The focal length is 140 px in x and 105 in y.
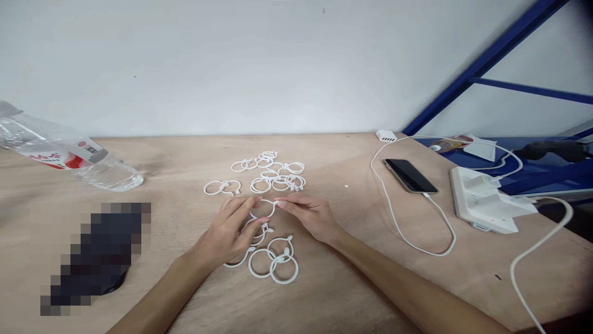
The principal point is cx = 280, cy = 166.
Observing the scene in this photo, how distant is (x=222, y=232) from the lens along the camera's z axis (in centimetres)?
19.2

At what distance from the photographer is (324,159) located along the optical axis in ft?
1.455

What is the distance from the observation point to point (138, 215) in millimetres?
263

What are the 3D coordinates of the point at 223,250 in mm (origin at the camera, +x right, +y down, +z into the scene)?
(-77, 151, 193)

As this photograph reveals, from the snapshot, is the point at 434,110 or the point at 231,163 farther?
the point at 434,110

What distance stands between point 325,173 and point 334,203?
108 millimetres

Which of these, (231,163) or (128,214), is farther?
(231,163)

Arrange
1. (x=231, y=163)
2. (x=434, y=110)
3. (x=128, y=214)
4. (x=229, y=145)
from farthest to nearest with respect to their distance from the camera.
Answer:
(x=434, y=110)
(x=229, y=145)
(x=231, y=163)
(x=128, y=214)

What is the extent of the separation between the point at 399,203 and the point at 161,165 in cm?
60.6

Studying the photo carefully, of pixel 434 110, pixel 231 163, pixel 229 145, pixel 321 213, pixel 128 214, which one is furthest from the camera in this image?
pixel 434 110

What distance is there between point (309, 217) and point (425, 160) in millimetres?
518

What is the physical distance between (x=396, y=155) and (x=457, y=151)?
432mm

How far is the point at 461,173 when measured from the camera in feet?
1.279

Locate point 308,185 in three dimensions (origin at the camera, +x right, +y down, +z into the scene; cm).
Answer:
(7.1, 6.5, 35.7)

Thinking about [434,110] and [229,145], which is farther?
[434,110]

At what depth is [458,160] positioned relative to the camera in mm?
626

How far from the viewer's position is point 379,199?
0.338 metres

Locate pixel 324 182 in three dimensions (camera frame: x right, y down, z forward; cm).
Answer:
(11.3, 5.7, 36.7)

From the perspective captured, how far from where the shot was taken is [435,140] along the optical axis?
605 mm

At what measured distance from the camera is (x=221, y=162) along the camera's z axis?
40.8cm

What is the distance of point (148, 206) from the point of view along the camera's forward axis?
0.845 feet

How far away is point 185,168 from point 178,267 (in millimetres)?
281

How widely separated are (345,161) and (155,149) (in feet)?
1.886
